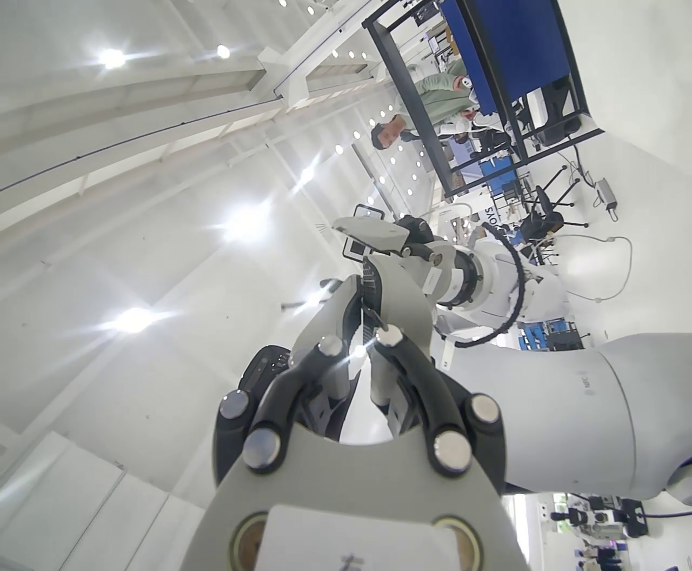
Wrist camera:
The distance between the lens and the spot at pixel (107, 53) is 256 centimetres.
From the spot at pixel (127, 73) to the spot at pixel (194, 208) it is 169 centimetres.
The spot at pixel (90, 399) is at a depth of 225 centimetres.
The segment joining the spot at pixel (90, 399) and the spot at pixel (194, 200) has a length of 248 centimetres.
